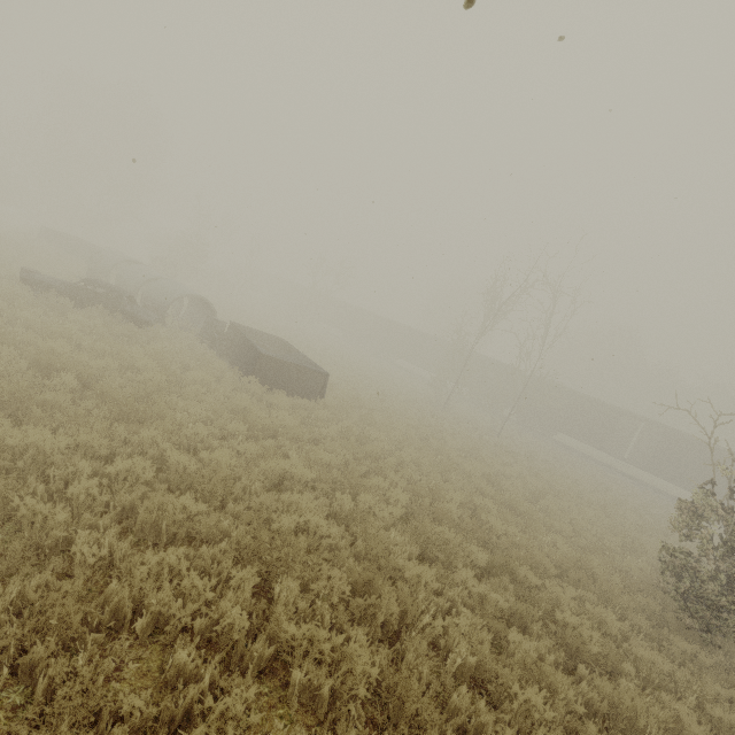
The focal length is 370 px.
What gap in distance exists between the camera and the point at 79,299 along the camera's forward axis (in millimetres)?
13383

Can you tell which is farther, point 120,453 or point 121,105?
point 121,105

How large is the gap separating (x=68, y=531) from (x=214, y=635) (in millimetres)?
2109

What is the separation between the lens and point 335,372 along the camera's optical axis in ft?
75.5

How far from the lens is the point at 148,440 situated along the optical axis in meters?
6.48

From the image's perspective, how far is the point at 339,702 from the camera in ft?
12.4

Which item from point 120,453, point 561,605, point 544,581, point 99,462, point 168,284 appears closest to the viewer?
point 99,462

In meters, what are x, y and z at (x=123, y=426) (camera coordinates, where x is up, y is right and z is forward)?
(-1.03, -4.25, 6.41)

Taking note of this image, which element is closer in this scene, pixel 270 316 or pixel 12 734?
pixel 12 734

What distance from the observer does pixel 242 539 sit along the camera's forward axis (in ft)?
15.7

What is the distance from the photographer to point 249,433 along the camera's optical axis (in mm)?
9211

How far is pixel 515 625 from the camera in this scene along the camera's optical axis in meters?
6.38

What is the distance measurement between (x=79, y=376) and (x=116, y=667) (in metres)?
7.50

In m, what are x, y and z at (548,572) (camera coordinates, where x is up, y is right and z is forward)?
(-4.38, 3.86, 7.85)

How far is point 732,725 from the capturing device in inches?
211

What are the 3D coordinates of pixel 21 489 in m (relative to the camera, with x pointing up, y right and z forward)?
(-1.44, -4.07, 4.32)

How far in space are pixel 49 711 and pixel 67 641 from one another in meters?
0.79

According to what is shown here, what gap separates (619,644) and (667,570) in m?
2.71

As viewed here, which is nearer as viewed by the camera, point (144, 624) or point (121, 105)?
point (144, 624)

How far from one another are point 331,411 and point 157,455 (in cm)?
750

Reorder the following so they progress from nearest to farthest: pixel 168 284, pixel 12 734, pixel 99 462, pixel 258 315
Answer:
pixel 12 734 < pixel 99 462 < pixel 168 284 < pixel 258 315

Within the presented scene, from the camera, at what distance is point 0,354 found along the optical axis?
7617 millimetres
